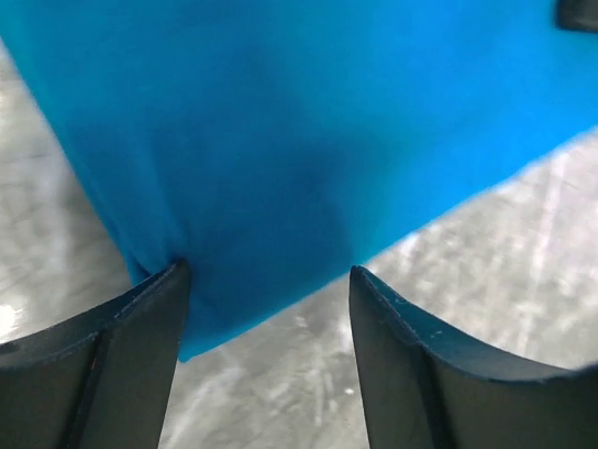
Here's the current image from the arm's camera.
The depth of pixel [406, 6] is 5.8in.
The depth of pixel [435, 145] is 7.0in.
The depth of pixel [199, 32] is 4.9in.
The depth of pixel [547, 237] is 10.6in.
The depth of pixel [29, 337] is 3.2in.
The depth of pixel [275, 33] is 5.2in.
